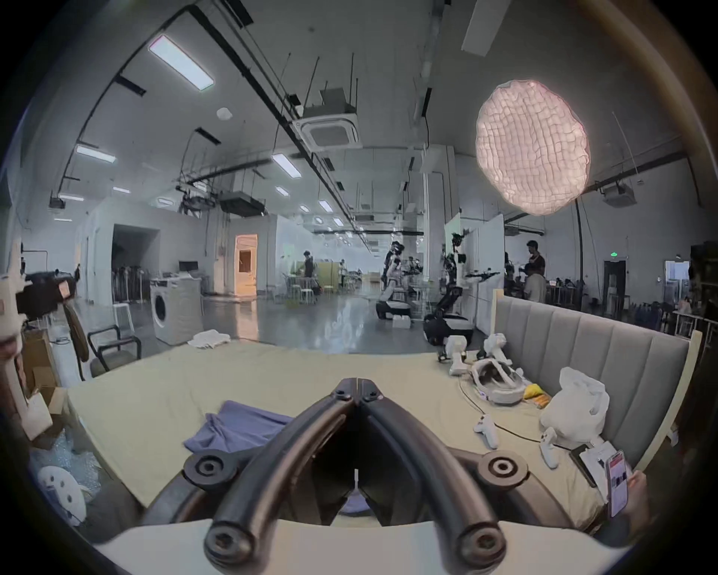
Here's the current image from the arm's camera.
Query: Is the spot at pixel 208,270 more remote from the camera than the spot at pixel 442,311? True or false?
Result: True.
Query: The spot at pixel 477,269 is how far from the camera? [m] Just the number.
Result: 3.30
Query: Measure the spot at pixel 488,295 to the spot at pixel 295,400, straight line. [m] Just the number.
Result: 3.11
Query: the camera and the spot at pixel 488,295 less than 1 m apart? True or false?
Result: False.
